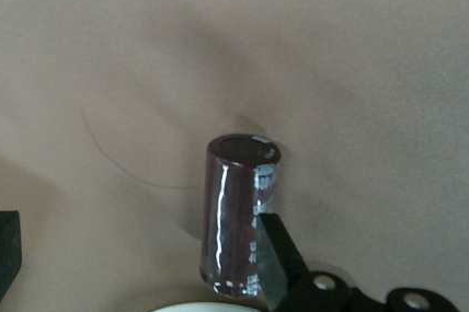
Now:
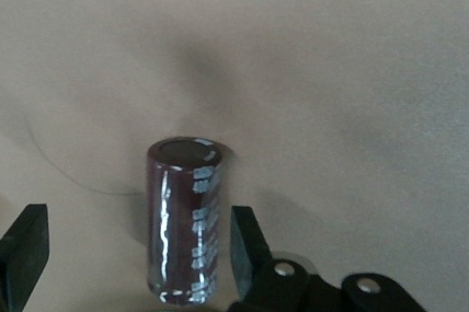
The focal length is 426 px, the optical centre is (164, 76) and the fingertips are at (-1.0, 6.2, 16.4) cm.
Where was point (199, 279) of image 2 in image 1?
[255, 273]
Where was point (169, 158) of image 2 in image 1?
[229, 154]
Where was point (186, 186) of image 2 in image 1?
[248, 182]
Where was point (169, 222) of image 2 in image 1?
[227, 216]
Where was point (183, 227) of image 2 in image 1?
[242, 221]
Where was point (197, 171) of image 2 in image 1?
[260, 168]
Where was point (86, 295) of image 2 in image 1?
[135, 282]
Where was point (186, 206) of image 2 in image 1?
[247, 201]
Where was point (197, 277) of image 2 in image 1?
[253, 271]
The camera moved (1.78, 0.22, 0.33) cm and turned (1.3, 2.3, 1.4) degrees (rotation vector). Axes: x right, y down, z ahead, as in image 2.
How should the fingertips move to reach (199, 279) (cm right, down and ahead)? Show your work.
In image 1: (255, 273)
Lens distortion: small
Corrected for the turn = (255, 273) rotated by (-1.3, -2.3, -1.4) degrees = (243, 281)
Shift in x = 243 - 199 = 44 px
Pixels from centre = 243 - 164 = 79 px
Depth = (focal length × move right - pixels from centre × move ahead) / shift = (426 × 1.78 - 79 × 0.33) / 44 = (758.28 - 26.07) / 44 = 732.21 / 44 = 16.6 cm
Right of the camera = (x - centre x) × depth / focal length = (199 - 164) × 16.6 / 426 = 1.4 cm
Down from the camera = (y - centre y) × depth / focal length = (279 - 76) × 16.6 / 426 = 7.9 cm
Offset = (right, down, depth) - fingertips = (1.4, 7.9, 16.6) - (-1.0, 6.2, 16.4) = (2.4, 1.7, 0.2) cm
Between the fingers? no
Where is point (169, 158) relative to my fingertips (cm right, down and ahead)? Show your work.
In image 1: (229, 154)
Lens distortion: small
Corrected for the turn = (229, 154) rotated by (-1.3, -2.3, -1.4) degrees = (214, 162)
Shift in x = 214 - 169 = 45 px
Pixels from centre = 214 - 164 = 50 px
Depth = (focal length × move right - pixels from centre × move ahead) / shift = (426 × 1.78 - 50 × 0.33) / 45 = (758.28 - 16.5) / 45 = 741.78 / 45 = 16.5 cm
Right of the camera = (x - centre x) × depth / focal length = (169 - 164) × 16.5 / 426 = 0.2 cm
Down from the camera = (y - centre y) × depth / focal length = (158 - 76) × 16.5 / 426 = 3.2 cm
Offset = (right, down, depth) - fingertips = (0.2, 3.2, 16.5) - (-1.0, 6.2, 16.4) = (1.2, -3.0, 0.1) cm
Between the fingers? no
